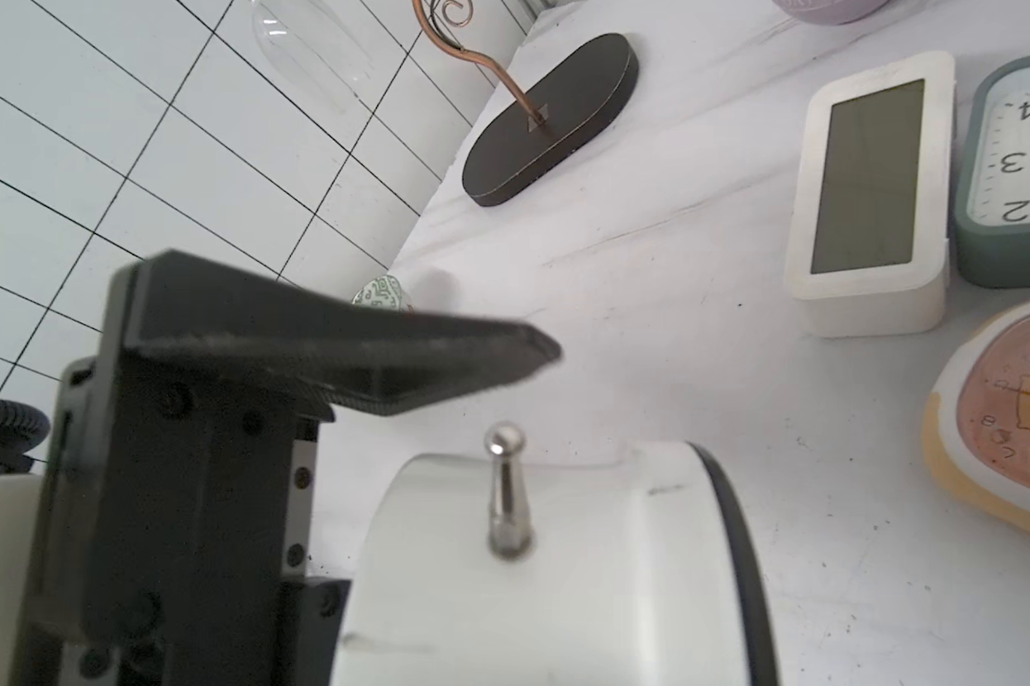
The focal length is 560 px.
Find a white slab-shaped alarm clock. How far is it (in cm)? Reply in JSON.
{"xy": [866, 246], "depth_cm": 28.1}
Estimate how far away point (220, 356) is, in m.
0.10
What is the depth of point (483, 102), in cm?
76.6
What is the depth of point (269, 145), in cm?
62.8
